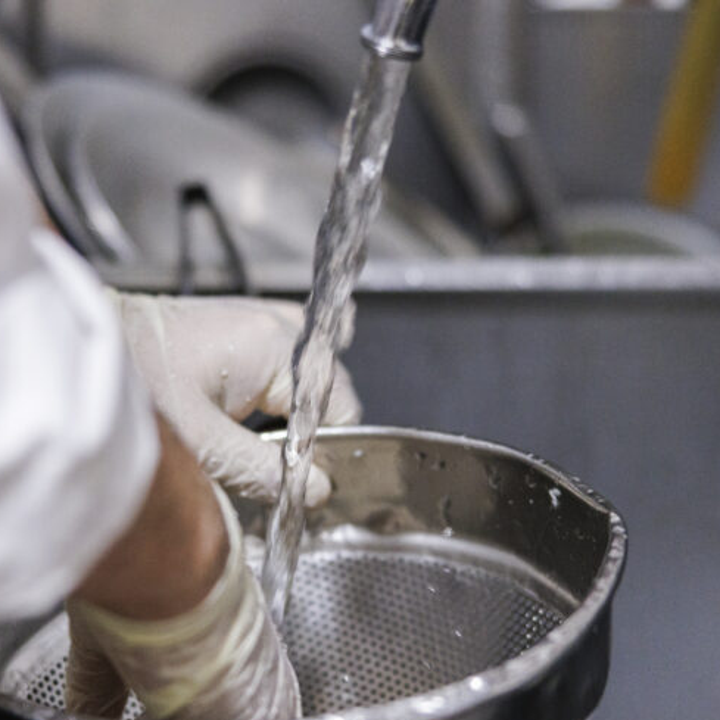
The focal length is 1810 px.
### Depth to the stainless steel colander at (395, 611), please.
860 mm.

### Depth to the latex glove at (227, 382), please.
850 mm.

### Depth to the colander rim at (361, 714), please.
638 mm.

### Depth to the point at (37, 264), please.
574 mm.

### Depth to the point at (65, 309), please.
572 mm.

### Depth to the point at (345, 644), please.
854 mm.

